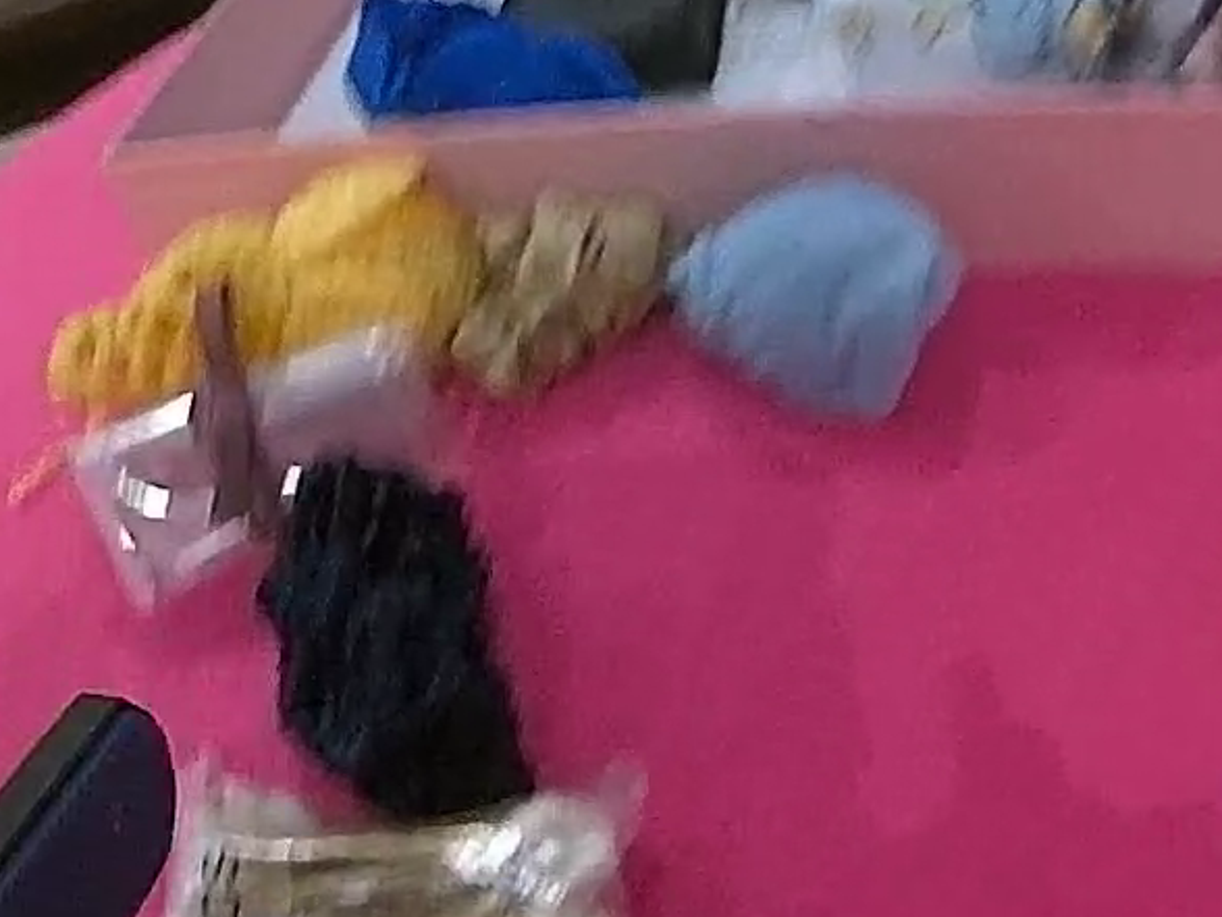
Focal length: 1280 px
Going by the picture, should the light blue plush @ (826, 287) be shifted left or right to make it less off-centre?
left

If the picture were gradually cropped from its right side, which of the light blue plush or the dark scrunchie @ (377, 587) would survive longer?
the dark scrunchie

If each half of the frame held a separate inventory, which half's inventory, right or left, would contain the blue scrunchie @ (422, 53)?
left

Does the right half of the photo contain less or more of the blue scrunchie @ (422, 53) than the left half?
less

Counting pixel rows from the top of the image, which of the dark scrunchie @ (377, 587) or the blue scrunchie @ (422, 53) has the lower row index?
the blue scrunchie

